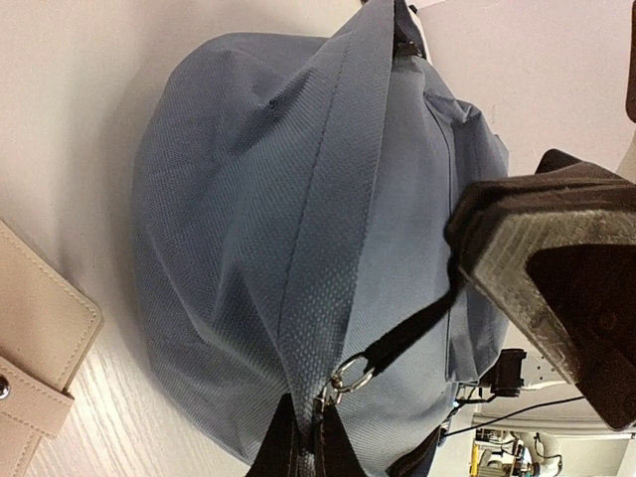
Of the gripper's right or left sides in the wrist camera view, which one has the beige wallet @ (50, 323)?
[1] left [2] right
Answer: 1
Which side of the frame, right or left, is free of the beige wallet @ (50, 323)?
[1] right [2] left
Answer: 1
